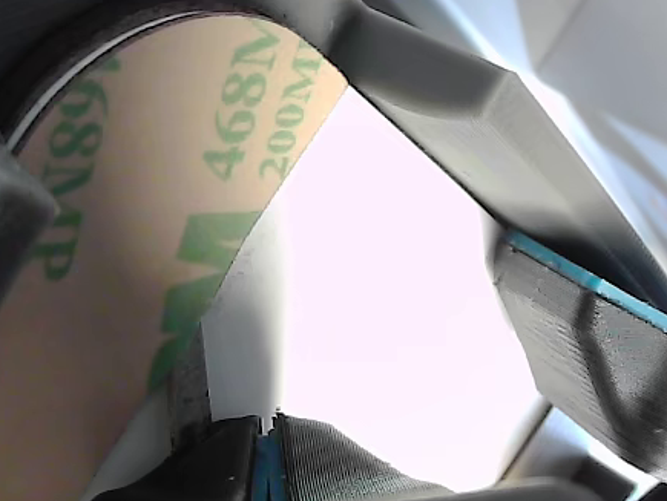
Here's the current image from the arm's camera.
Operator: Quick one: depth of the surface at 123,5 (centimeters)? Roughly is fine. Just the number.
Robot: 9
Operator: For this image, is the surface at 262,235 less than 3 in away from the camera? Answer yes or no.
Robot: No.
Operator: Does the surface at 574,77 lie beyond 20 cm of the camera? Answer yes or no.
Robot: Yes.
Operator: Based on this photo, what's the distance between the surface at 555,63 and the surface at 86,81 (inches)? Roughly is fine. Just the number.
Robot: 10
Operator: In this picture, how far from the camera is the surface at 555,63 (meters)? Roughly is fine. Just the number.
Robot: 0.33
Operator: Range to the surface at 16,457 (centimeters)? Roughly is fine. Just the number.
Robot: 10
